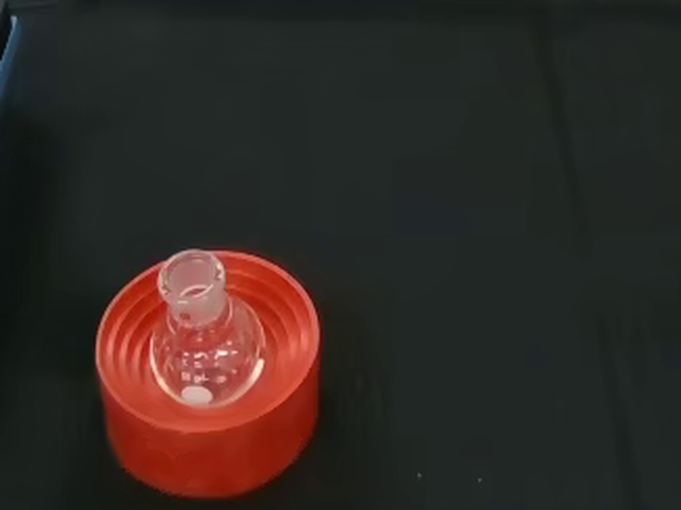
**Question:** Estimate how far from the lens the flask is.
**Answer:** Around 52.9 cm

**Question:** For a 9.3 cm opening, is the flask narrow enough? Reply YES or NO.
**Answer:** YES

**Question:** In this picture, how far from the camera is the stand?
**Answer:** Around 52.2 cm

